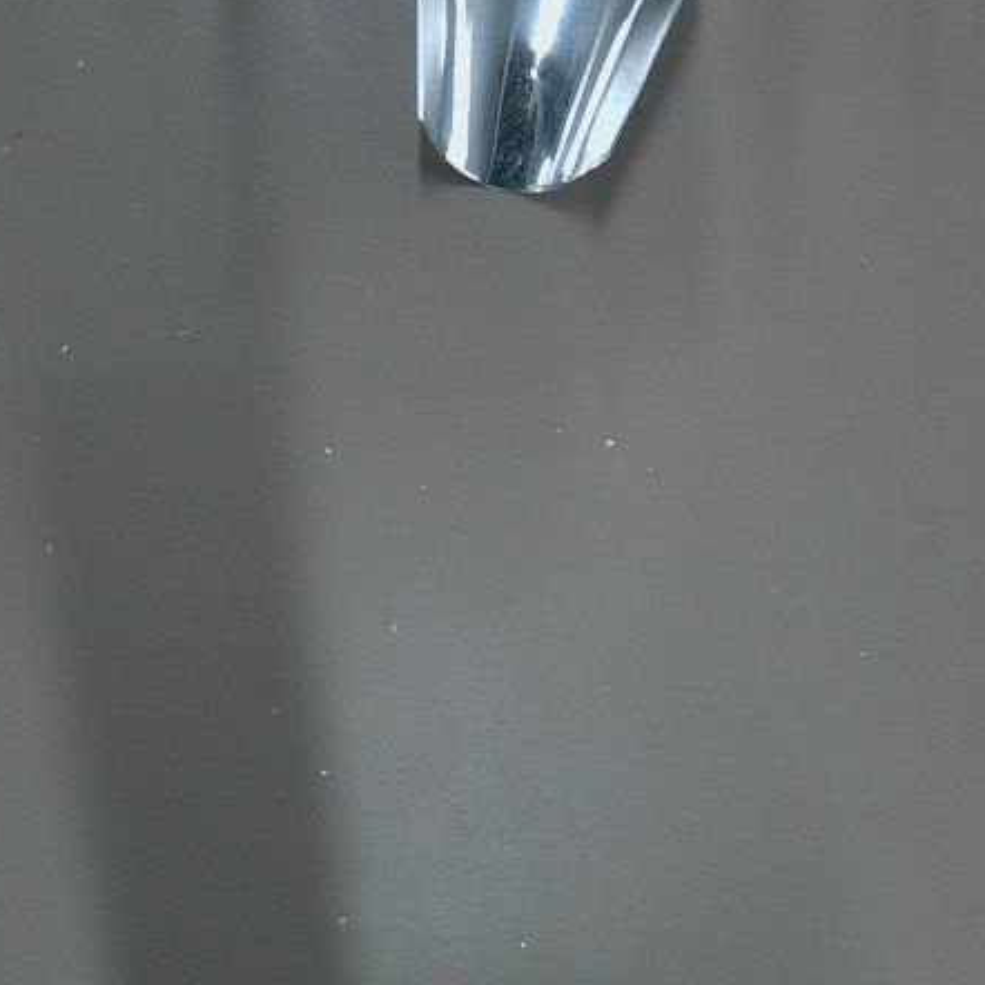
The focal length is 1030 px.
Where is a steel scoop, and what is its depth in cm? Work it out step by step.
Location: (544, 10)
Edges: (420, 54), (656, 54)
Apparent size = 656 - 420 = 236 px
Physical size ≈ 8.0 cm
Distance = focal length · physical size / apparent size = 1030 · 8.0 / 236 = 34.9 cm
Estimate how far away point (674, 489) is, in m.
0.38
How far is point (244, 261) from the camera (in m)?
0.38
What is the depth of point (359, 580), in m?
0.38
